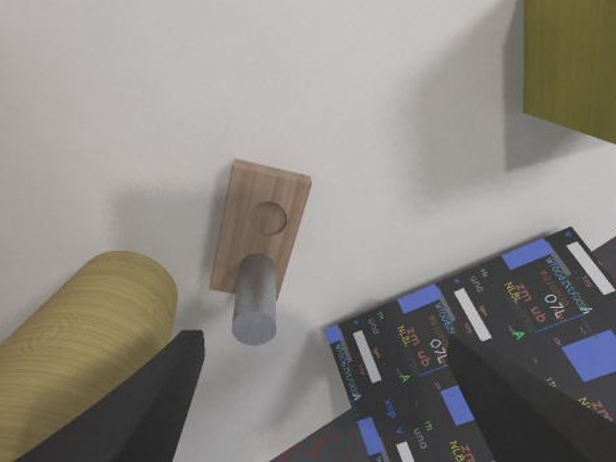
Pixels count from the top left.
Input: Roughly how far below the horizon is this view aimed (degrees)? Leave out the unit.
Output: 63
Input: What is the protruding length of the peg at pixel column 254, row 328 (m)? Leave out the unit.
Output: 0.04
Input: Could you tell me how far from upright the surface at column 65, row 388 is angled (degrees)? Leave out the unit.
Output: 5
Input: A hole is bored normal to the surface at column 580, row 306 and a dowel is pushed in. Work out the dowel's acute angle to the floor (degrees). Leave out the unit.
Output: 32
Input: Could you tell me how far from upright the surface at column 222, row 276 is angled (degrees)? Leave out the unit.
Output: 90
